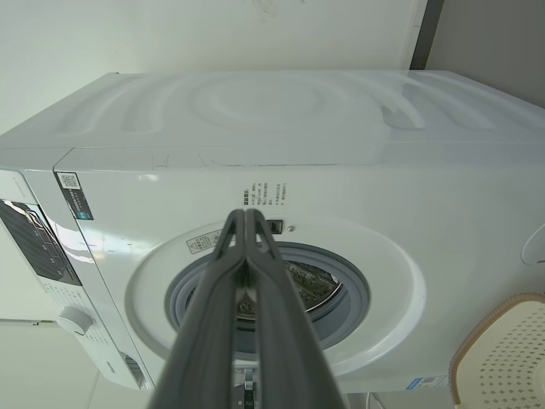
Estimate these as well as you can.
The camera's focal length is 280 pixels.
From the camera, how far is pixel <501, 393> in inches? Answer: 20.5
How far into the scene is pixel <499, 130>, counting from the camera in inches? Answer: 16.4
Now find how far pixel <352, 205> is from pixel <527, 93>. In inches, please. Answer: 18.1
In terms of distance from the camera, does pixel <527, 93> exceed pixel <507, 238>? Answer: Yes.
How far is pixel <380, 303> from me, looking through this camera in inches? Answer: 18.8
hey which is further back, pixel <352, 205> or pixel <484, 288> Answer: pixel <484, 288>
